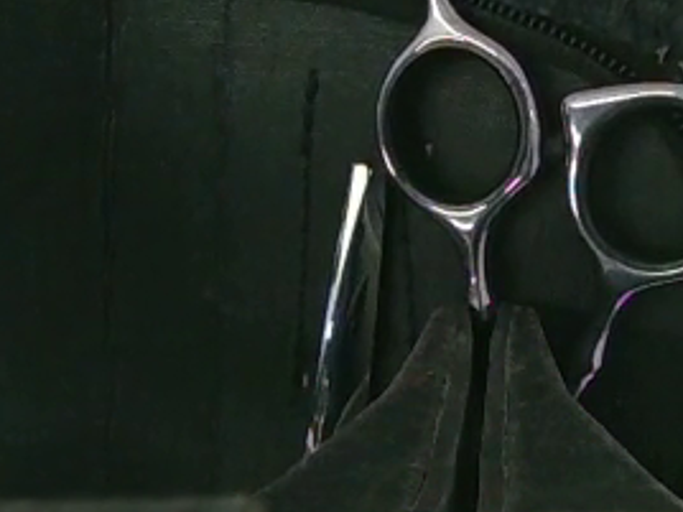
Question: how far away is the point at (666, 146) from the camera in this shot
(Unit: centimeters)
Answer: About 13.5 centimeters.

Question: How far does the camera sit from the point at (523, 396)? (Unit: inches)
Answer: It's roughly 4.1 inches from the lens.

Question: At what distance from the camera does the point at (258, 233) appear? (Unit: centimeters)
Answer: 16.1 centimeters from the camera.

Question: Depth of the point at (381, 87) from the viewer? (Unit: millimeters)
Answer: That's 144 millimeters.

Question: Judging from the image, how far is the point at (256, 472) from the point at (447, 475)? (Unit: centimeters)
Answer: Close to 8.9 centimeters.

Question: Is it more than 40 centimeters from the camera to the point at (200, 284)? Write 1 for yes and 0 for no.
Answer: 0

